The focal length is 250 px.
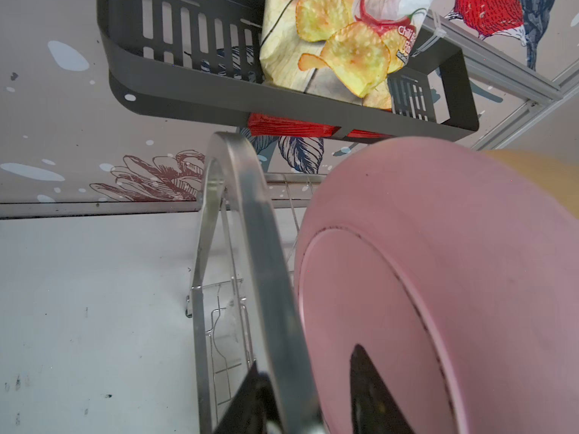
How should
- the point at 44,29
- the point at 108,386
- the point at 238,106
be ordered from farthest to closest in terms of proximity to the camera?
the point at 108,386 → the point at 44,29 → the point at 238,106

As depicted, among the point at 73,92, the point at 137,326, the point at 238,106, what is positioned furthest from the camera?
the point at 137,326

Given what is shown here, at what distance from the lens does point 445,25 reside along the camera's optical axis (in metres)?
0.32

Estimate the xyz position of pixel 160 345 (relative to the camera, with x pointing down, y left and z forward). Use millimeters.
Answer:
(180, 193, 410)

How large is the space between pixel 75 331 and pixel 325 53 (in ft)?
1.51

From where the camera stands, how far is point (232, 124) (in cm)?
23.1

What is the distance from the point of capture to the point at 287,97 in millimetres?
202

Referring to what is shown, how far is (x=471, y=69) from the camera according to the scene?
38.1cm

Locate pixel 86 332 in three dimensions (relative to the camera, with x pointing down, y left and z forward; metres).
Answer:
(0.151, 0.281, 0.388)

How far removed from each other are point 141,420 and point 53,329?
166 millimetres

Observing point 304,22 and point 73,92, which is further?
point 73,92

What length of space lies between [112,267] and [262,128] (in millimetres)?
360

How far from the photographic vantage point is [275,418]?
6.6cm

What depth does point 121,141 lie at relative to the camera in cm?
41.1

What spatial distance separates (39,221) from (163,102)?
1.259 ft

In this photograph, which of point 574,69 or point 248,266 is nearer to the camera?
point 248,266

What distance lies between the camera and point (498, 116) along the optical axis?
0.58 m

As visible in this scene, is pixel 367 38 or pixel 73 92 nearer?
pixel 367 38

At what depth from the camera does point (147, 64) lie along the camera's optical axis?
15.8 cm

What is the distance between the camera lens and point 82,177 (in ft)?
1.47

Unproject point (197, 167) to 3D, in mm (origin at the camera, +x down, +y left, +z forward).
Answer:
(-88, 170, 499)

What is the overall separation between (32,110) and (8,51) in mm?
72

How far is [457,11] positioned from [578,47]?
33.0 cm
